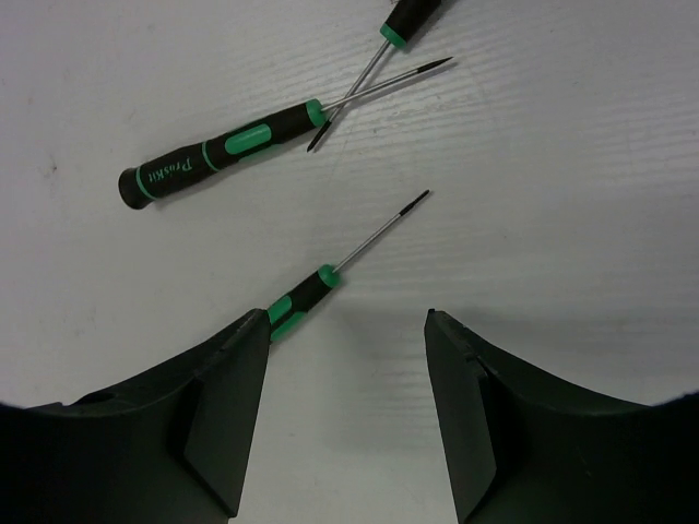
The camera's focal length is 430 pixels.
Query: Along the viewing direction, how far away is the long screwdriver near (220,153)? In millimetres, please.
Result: 168mm.
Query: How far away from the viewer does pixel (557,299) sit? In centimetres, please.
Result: 15cm.
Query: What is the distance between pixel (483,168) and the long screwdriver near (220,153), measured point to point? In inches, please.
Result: 4in.
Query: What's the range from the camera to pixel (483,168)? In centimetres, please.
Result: 15cm.
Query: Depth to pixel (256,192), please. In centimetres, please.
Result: 18cm.
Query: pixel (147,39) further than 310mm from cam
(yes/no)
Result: No.
